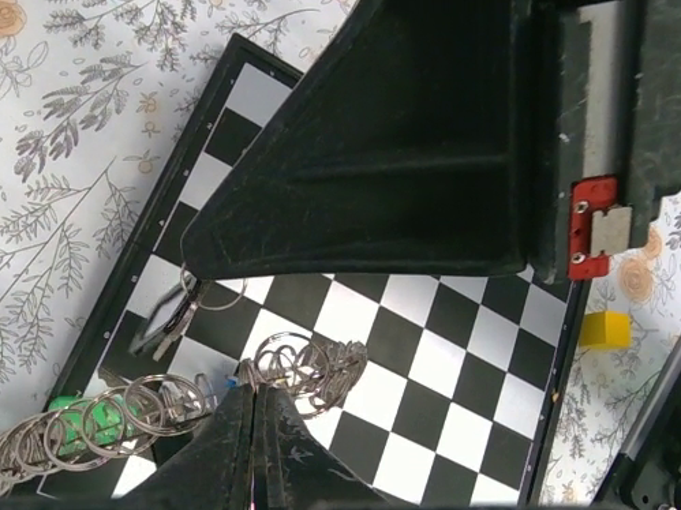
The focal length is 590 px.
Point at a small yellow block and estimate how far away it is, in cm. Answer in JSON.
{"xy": [606, 325], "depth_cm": 43.6}
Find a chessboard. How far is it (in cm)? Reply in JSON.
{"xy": [438, 428], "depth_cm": 38.0}
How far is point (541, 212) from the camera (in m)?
0.114
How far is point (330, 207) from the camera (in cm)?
13.7
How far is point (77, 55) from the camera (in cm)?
36.1
